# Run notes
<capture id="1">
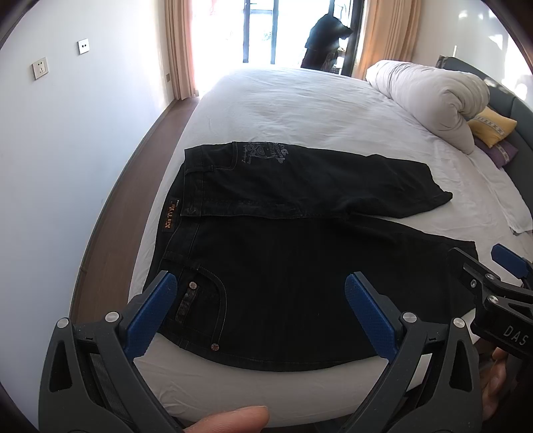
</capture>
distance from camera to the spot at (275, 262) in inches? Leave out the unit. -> 11.5
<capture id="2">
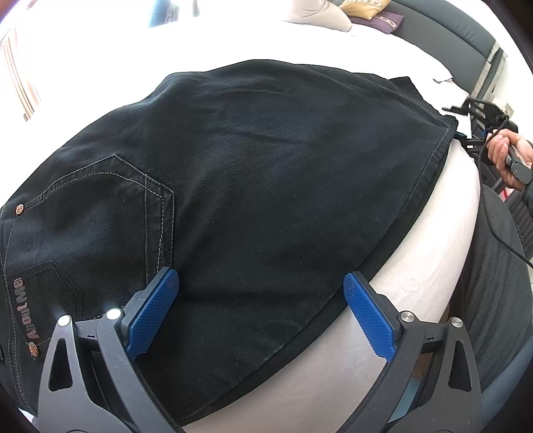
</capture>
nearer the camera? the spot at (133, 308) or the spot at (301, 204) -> spot at (133, 308)
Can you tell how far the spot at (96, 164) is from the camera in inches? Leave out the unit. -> 4.9
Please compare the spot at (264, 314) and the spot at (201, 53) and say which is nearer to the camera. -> spot at (264, 314)
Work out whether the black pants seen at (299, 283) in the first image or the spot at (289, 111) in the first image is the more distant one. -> spot at (289, 111) in the first image
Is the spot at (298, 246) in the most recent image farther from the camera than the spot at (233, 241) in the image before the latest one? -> no
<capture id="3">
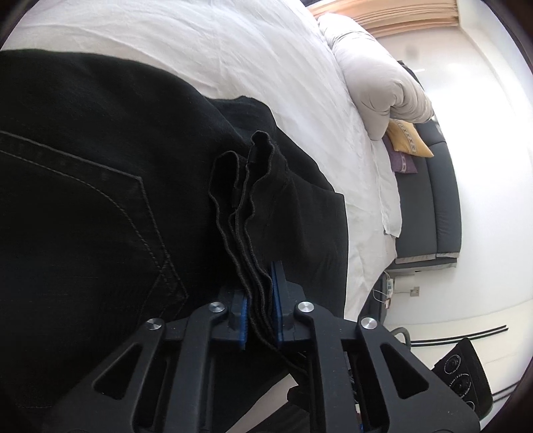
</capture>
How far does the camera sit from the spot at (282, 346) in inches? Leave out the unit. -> 2.4
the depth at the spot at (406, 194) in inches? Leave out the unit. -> 47.9
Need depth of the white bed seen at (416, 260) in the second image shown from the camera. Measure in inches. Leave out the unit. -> 4.5
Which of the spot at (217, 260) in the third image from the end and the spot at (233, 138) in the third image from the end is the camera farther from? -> spot at (233, 138) in the third image from the end
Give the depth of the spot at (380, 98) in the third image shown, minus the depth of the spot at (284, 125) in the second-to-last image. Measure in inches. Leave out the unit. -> 24.8
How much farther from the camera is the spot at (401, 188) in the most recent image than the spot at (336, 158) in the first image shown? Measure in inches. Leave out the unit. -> 30.9
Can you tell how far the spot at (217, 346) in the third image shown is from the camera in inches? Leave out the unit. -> 2.4
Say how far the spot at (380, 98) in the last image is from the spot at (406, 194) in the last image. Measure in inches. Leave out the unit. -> 30.6
